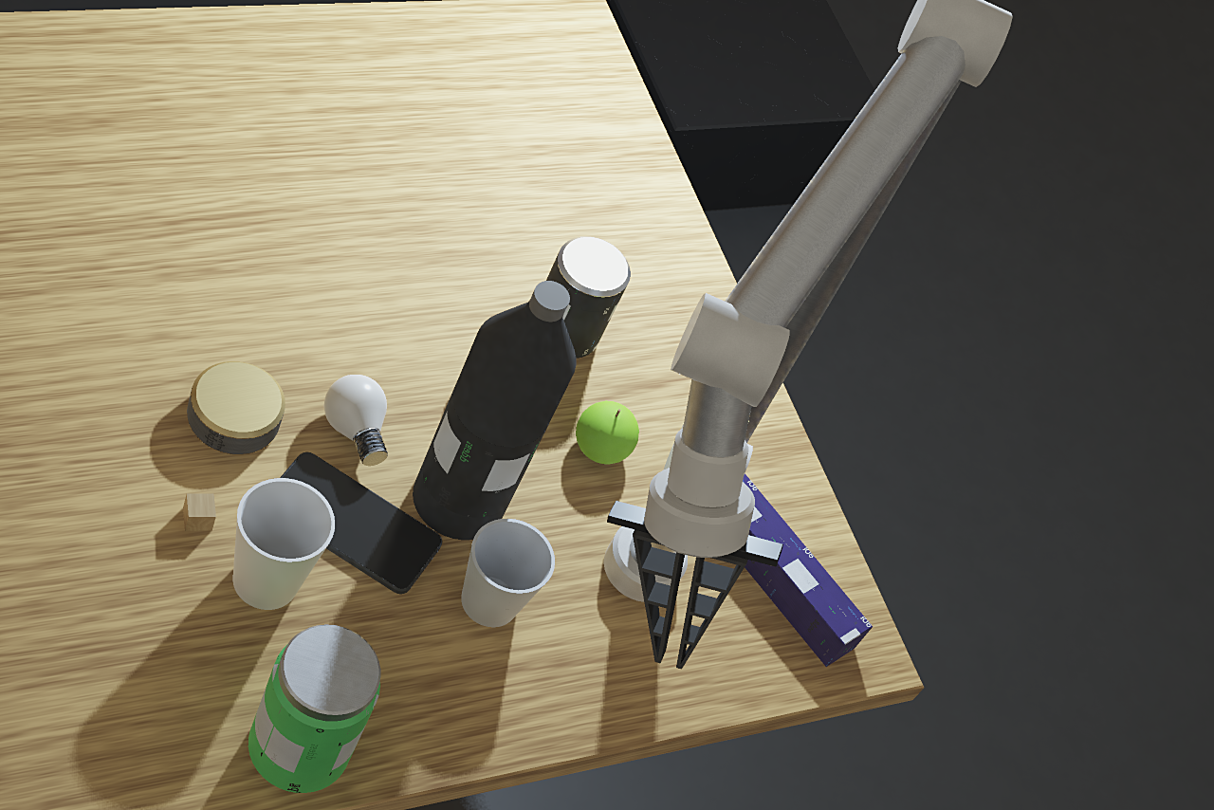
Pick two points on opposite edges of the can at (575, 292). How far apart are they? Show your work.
Actual span: about 7.1 cm
Opposite edges: (547, 278), (614, 311)
Span in pixels = sqrt((614 - 547)^2 + (311 - 278)^2) = 75 px
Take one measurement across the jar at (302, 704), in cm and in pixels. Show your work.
Actual span: about 8.3 cm
Opposite edges: (264, 690), (364, 727)
Span in pixels = sqrt((364 - 264)^2 + (727 - 690)^2) = 107 px
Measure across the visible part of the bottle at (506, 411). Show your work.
Actual span: about 8.6 cm
Opposite edges: (454, 386), (544, 430)
Span in pixels = sqrt((544 - 454)^2 + (430 - 386)^2) = 100 px
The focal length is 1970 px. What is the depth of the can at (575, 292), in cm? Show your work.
Distance = focal length * actual span / span in pixels = 1970 * 7.1 / 75 = 186.5 cm
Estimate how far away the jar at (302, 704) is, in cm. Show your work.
Distance = focal length * actual span / span in pixels = 1970 * 8.3 / 107 = 152.8 cm
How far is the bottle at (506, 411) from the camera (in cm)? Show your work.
Distance = focal length * actual span / span in pixels = 1970 * 8.6 / 100 = 169.4 cm
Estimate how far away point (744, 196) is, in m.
3.468
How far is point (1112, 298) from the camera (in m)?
3.658
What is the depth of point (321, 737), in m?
1.534
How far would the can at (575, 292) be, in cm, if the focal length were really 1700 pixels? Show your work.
Distance = focal length * actual span / span in pixels = 1700 * 7.1 / 75 = 160.9 cm
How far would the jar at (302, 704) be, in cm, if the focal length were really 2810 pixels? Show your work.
Distance = focal length * actual span / span in pixels = 2810 * 8.3 / 107 = 218.0 cm
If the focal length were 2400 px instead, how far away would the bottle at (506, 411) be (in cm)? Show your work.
Distance = focal length * actual span / span in pixels = 2400 * 8.6 / 100 = 206.4 cm
